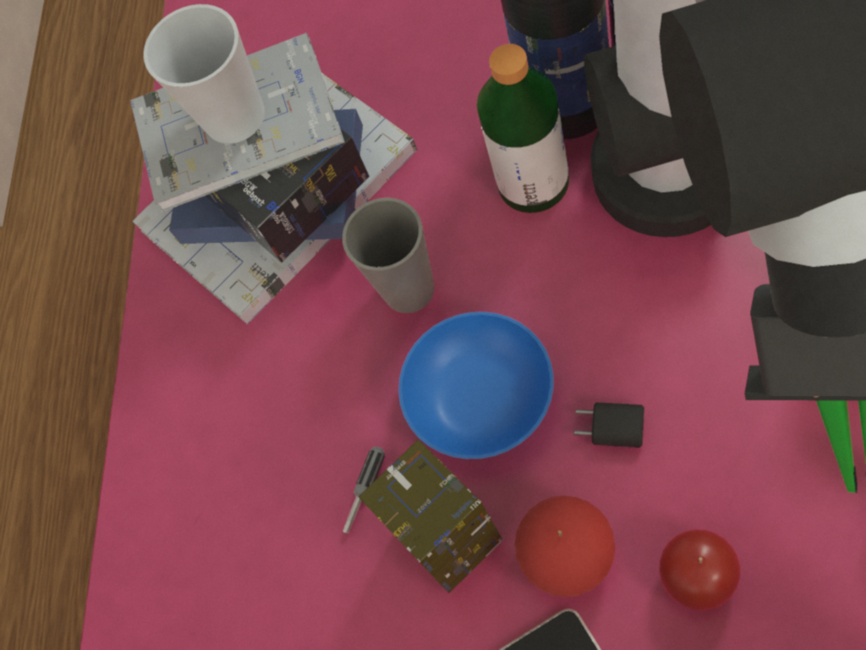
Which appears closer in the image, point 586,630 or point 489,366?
point 586,630

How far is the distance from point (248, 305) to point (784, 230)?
0.636m

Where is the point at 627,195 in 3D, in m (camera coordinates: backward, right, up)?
(-1.030, 0.174, 0.116)

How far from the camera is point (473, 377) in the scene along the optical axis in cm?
102.2

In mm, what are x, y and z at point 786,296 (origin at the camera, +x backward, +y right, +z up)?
(-572, 176, 14)

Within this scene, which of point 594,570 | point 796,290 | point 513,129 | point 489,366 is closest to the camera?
point 796,290

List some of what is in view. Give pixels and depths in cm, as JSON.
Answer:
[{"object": "bowl", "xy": [476, 385], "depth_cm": 101.8}, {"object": "cup", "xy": [386, 245], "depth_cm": 104.1}]

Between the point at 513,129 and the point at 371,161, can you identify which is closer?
the point at 513,129

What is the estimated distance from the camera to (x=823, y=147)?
18.87 inches

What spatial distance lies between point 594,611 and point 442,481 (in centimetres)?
17.8

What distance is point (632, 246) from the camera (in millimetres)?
1048

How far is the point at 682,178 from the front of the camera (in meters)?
1.003

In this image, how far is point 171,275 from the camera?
112.8 cm

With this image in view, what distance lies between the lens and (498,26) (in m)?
1.174

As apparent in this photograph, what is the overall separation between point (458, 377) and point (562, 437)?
0.353 feet

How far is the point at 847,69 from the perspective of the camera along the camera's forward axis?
18.50 inches

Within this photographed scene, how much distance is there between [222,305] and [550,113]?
1.204ft

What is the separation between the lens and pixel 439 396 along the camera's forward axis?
3.346ft
